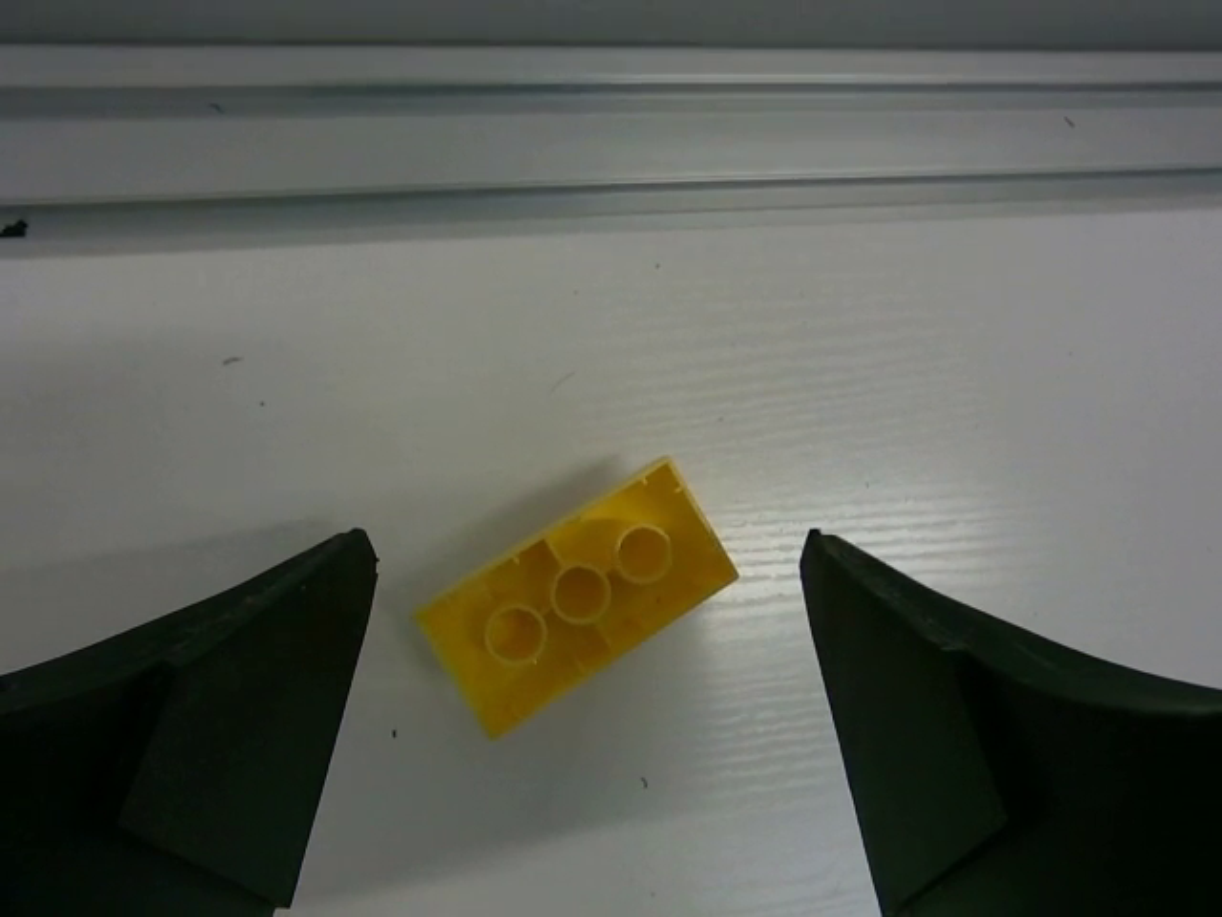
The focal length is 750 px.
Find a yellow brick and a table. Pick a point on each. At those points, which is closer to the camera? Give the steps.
Yellow brick: pixel (577, 597), depth: about 15.9 cm
Table: pixel (898, 346), depth: about 20.0 cm
Depths: 15.9 < 20.0
Closer: yellow brick
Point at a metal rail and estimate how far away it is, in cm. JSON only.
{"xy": [613, 113], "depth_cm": 19.1}
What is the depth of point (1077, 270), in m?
0.213
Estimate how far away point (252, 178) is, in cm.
17.2
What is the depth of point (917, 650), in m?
0.095
